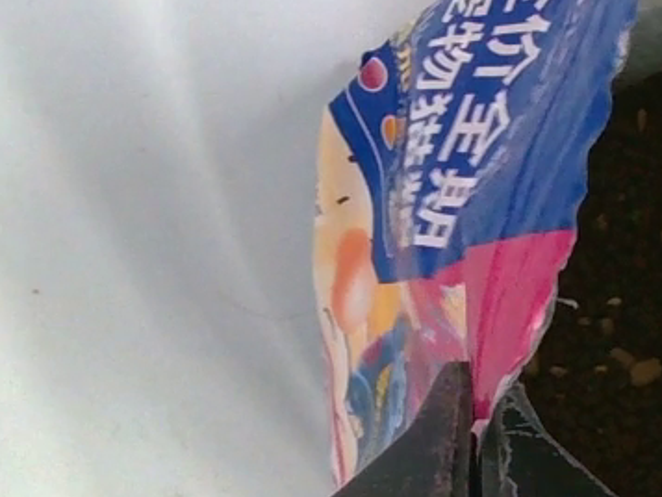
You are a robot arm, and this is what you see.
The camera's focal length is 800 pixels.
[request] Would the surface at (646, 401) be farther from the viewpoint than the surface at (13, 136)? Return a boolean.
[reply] false
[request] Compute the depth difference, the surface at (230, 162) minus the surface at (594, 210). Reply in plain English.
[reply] With the surface at (594, 210) set to zero depth, the surface at (230, 162) sits at 11.4cm.
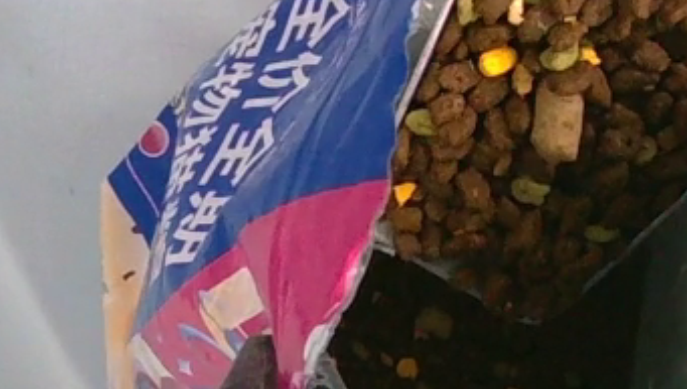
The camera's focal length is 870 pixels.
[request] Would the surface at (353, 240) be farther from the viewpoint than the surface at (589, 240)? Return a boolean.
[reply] false
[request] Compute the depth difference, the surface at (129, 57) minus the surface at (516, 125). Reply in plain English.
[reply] With the surface at (516, 125) set to zero depth, the surface at (129, 57) sits at 25.7cm.
